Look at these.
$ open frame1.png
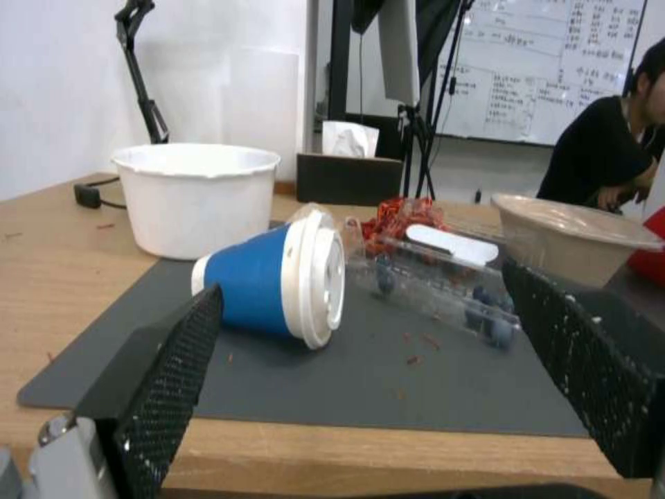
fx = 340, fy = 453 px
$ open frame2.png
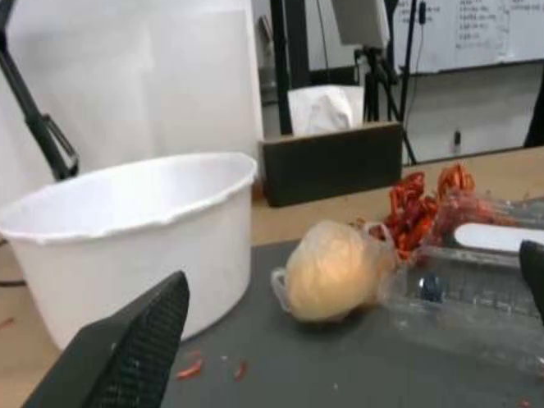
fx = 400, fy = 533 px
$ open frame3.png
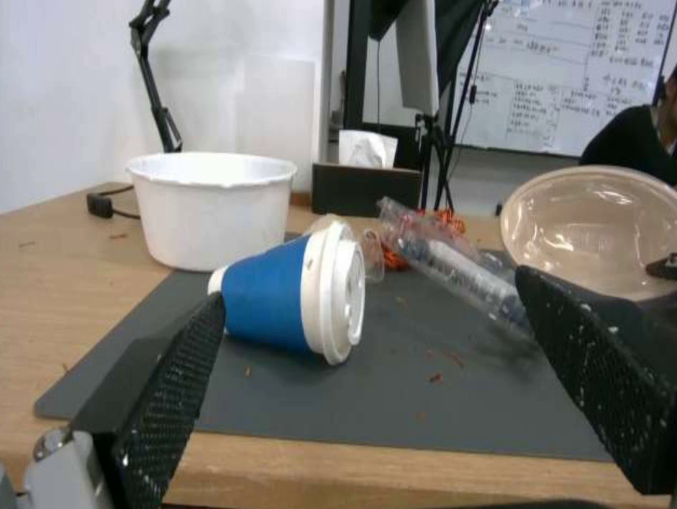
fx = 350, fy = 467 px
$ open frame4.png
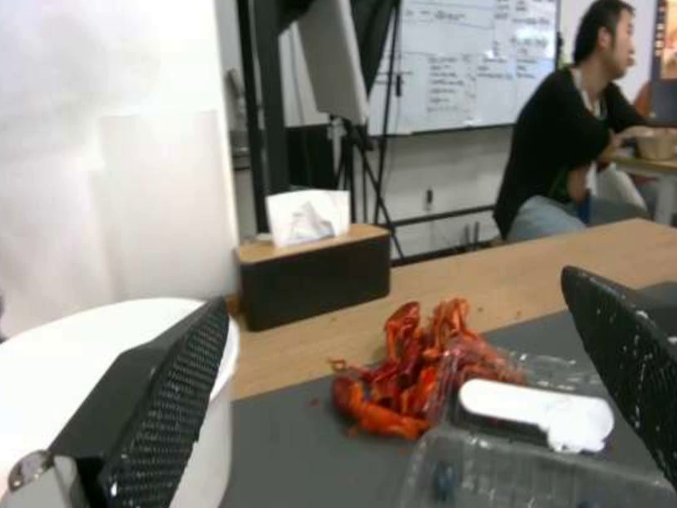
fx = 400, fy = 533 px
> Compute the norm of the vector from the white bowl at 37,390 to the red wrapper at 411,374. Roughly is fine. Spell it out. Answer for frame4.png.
Three hundred forty-one millimetres.
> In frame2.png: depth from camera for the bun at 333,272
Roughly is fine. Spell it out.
Three hundred millimetres.
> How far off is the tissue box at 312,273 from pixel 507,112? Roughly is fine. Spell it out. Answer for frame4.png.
Two thousand six hundred twenty-one millimetres.
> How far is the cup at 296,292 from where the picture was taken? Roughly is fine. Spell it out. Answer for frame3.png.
Two hundred fifty-eight millimetres.
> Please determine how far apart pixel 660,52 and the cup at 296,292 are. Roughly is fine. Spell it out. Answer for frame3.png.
Three thousand two hundred seventy-eight millimetres.
